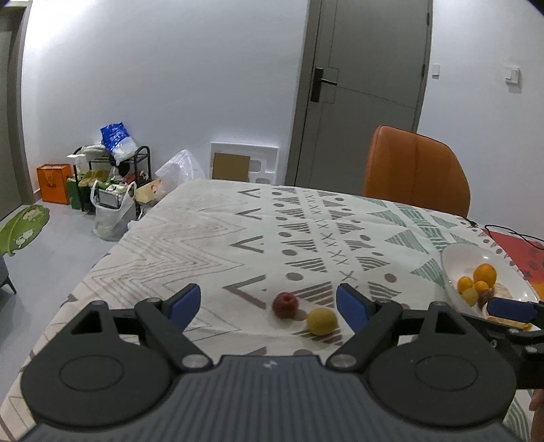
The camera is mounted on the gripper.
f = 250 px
Can you estimate how far the orange chair located at column 416, row 170 is from the table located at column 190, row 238? ~76.6 cm.
Can you estimate how far the grey door located at column 367, row 85 is from the yellow-green fruit located at column 321, row 321? ~166.4 cm.
What's the camera's distance to the grey door? ~138.4 cm.
How far back from the lens is the small red fruit located at column 285, row 304? ~22.2 cm.
Width across the small red fruit located at column 285, row 304, please. ~2.5 cm.
